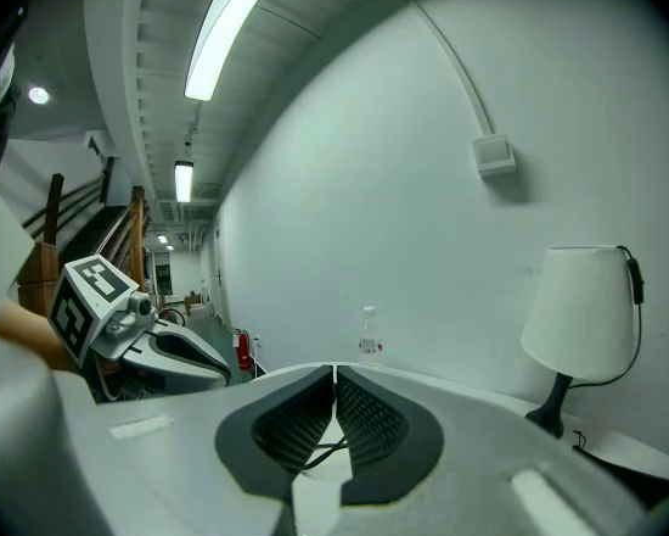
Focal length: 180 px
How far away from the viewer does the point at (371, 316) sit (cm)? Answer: Somewhere near 47.0 centimetres.
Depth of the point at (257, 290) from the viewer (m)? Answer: It's 1.484 metres away.
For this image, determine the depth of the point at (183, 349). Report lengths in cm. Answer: The point at (183, 349) sits about 17.0 centimetres away.
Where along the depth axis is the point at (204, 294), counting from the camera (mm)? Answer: Depth: 4401 millimetres.
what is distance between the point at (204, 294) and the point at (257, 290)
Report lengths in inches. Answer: approx 162.4 inches
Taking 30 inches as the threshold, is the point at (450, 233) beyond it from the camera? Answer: No.
